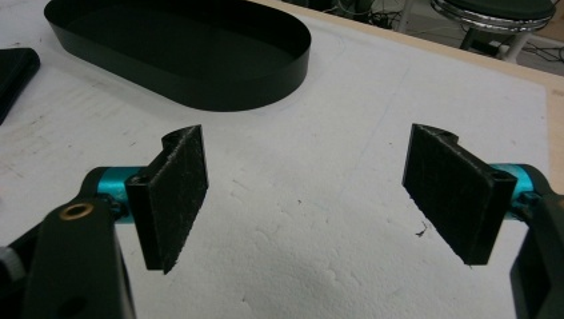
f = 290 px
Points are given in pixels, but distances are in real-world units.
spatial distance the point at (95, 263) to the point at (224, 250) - 112 millimeters.
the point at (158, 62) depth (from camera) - 288 millimeters.
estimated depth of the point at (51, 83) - 259 millimeters.
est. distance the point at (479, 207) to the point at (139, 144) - 208 millimeters.
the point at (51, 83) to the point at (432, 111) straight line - 340 millimeters.
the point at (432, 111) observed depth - 251 millimeters.
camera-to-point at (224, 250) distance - 160 millimeters.
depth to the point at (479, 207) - 75 millimeters.
